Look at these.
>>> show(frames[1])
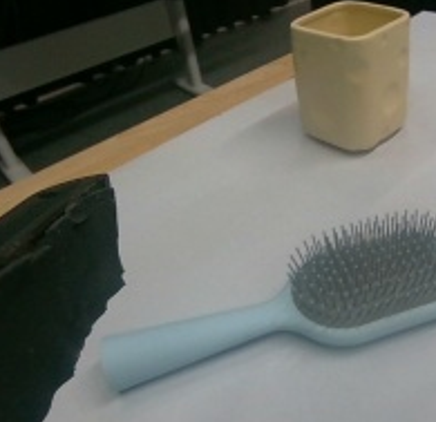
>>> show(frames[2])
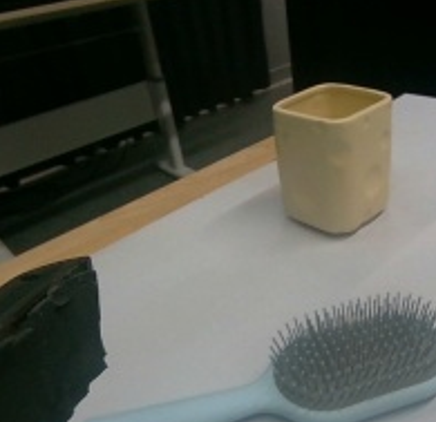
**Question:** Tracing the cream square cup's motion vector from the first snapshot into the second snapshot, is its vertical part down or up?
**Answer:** down

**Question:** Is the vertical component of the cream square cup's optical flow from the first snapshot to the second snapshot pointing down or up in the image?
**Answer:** down

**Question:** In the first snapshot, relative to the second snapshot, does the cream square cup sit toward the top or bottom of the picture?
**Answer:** top

